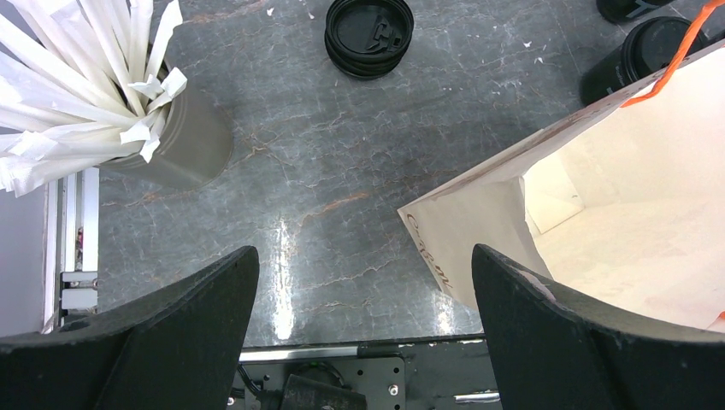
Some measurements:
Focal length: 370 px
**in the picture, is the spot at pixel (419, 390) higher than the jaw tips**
no

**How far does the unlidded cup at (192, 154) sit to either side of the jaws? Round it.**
left: 15 centimetres

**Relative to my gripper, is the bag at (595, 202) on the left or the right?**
right

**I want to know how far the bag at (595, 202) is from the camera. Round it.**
42 centimetres

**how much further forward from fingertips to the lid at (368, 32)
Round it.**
32 centimetres

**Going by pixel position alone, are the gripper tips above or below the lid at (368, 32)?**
below

